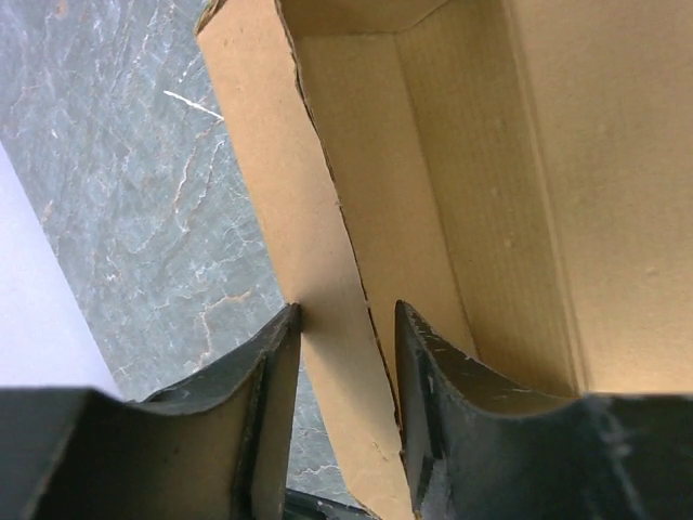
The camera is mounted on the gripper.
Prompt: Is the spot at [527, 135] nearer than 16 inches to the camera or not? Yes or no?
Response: yes

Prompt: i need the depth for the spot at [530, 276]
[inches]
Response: 7.3

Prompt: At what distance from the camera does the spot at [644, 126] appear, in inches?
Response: 5.7

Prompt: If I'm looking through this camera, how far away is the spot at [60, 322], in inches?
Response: 22.4

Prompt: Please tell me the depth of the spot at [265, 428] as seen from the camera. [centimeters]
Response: 8.5

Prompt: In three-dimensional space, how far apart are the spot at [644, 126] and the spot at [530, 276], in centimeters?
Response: 7.1

